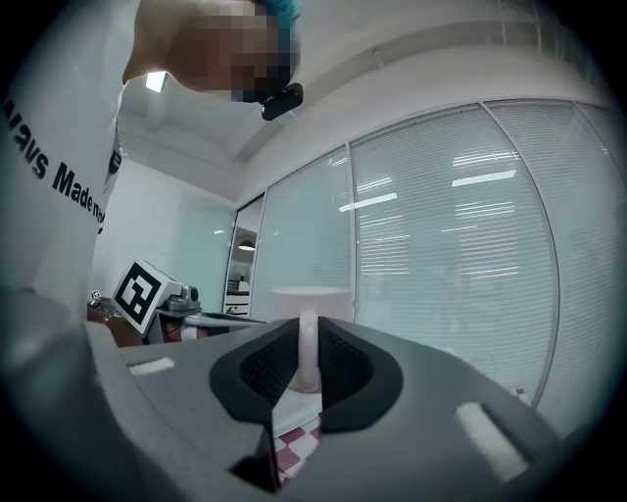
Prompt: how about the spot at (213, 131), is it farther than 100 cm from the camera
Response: yes

